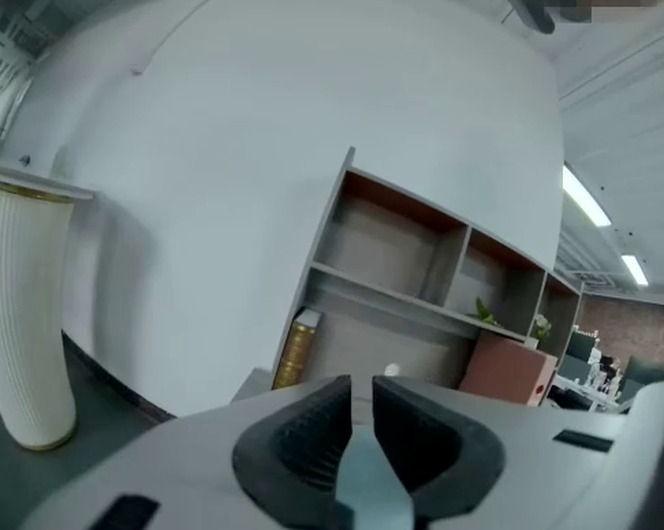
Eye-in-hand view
**Question:** Estimate how far from the lens point (201, 116) is. Answer in cm. Format: JSON
**Answer:** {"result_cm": 53.2}

**Question:** Looking at this photo, is point (381, 180) farther from the camera than point (286, 250)? Format: JSON
**Answer:** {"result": false}

**Question:** What distance is point (230, 157) from the camera at? Answer in cm. Format: JSON
**Answer:** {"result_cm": 53.1}

**Question:** What distance is point (239, 342) from the camera at? Answer in cm. Format: JSON
**Answer:** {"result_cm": 53.0}

**Question:** Distance, point (381, 180) to point (230, 157)? Answer in cm. Format: JSON
**Answer:** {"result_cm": 43.6}

**Question:** Find the real distance, not the image one, between point (201, 116) and point (239, 342). Answer in cm. Format: JSON
**Answer:** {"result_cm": 69.9}

**Question:** Please determine how far apart point (243, 213) and point (286, 250) are. Answer in cm. Format: JSON
**Answer:** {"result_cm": 15.4}

